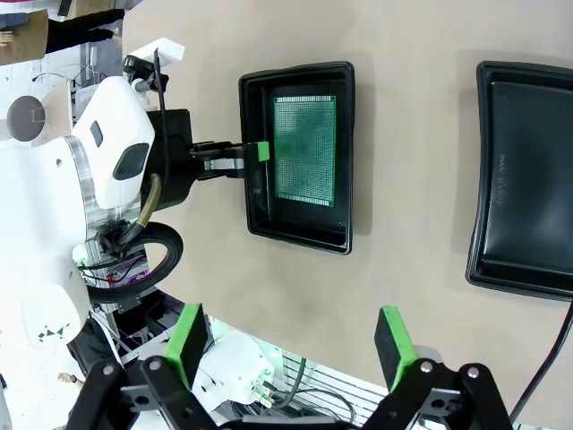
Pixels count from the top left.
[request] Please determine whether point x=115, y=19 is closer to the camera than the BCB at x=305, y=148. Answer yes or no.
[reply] no
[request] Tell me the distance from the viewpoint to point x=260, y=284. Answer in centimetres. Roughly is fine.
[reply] I'd estimate 46cm.
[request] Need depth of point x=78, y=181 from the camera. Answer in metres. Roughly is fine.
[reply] About 0.19m.
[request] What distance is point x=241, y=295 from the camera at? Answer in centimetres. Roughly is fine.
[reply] Estimated at 49cm.
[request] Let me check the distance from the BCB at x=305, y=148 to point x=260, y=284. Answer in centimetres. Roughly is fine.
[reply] About 21cm, straight-line.
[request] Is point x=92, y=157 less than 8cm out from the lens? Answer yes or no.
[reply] no
